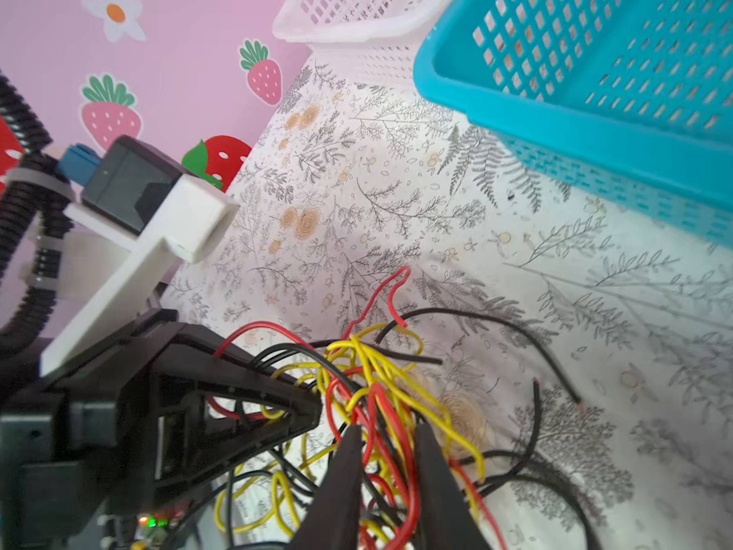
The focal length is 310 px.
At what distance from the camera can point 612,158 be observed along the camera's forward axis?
0.317 ft

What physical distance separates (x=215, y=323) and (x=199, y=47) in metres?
0.402

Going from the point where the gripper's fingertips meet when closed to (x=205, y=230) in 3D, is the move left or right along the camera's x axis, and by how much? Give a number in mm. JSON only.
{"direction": "left", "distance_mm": 73}

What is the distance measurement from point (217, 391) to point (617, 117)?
0.284 m

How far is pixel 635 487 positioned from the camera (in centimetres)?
14.0

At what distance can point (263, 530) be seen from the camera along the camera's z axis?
0.263 m

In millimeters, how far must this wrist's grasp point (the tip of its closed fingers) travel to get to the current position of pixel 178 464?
110

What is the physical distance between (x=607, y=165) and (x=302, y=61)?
63.2 cm

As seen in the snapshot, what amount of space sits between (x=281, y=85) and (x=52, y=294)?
56.0 cm

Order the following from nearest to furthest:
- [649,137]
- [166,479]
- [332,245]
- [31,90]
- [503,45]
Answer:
[649,137] → [166,479] → [503,45] → [332,245] → [31,90]

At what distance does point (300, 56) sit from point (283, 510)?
0.652m

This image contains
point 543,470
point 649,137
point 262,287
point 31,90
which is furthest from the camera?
point 31,90

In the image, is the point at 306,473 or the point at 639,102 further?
the point at 306,473

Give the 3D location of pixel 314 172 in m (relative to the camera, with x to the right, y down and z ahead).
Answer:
(-0.064, -0.124, 0.397)

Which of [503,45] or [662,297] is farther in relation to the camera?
[503,45]

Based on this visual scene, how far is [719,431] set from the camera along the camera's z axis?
12.9cm

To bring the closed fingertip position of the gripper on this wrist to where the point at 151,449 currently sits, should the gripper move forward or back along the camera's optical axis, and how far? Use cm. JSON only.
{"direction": "forward", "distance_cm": 4.1}

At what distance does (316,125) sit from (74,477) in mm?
416

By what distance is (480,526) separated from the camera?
0.173 meters

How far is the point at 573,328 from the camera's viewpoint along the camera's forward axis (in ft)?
0.573

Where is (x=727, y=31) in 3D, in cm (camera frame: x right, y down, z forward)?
(22.3, -14.1, 17.0)

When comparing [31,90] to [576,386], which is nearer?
[576,386]

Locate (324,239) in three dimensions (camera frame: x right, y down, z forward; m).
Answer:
(-0.044, -0.036, 0.339)

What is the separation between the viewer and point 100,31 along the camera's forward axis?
1.399 feet

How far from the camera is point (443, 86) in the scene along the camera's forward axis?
6.09 inches

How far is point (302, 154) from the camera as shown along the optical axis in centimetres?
42.8

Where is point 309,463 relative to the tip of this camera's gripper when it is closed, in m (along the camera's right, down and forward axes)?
(-0.048, 0.082, 0.140)
